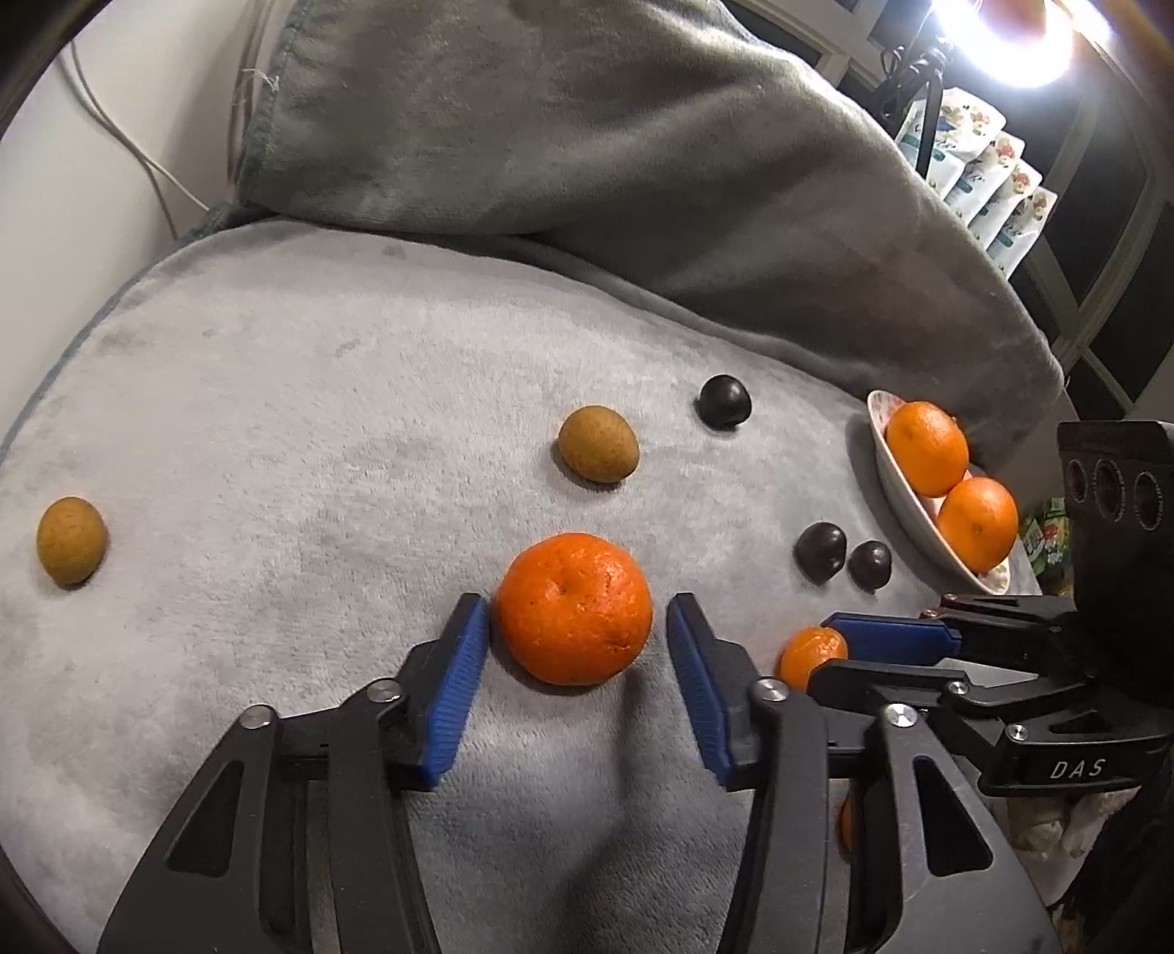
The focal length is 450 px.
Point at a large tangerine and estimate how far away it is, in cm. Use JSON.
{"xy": [574, 610], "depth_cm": 10.5}
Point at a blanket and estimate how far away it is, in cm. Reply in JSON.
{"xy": [294, 412], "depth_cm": 13.4}
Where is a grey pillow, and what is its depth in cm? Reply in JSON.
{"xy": [558, 125], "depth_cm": 18.6}
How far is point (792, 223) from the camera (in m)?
0.24
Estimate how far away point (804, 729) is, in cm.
6.4
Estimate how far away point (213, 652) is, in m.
0.08
